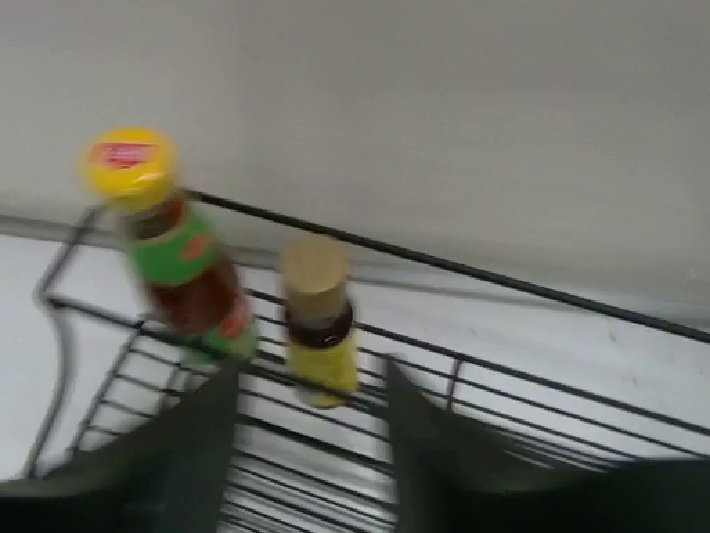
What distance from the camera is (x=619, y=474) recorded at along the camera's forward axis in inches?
1.33

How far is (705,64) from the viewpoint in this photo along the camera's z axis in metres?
0.334

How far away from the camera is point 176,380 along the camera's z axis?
493 mm

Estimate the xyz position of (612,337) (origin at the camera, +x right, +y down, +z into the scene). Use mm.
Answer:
(242, 67, 522)

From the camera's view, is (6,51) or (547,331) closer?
(6,51)

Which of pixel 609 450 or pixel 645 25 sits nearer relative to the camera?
pixel 645 25

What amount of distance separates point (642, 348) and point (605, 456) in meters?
0.114

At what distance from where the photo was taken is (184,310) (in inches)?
10.13

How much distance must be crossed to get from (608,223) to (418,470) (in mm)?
453

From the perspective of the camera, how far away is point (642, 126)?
0.377 m

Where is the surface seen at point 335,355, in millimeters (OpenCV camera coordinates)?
(-9, 42, 259)

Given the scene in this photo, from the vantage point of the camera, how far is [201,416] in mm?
97

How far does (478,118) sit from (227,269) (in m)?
0.222

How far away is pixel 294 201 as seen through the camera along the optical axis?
1.645 feet

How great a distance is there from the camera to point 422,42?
346 mm

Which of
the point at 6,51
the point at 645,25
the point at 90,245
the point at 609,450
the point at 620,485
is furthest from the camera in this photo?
the point at 90,245

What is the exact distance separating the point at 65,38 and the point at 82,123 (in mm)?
88

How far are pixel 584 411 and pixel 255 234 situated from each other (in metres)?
0.351

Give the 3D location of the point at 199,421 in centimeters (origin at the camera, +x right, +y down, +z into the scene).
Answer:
(-2.7, 2.7, 9.4)

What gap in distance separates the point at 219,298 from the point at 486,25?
8.78 inches

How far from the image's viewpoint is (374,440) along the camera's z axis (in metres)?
0.086

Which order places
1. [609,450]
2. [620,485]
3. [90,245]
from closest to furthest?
[620,485], [609,450], [90,245]

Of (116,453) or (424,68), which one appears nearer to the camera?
(116,453)
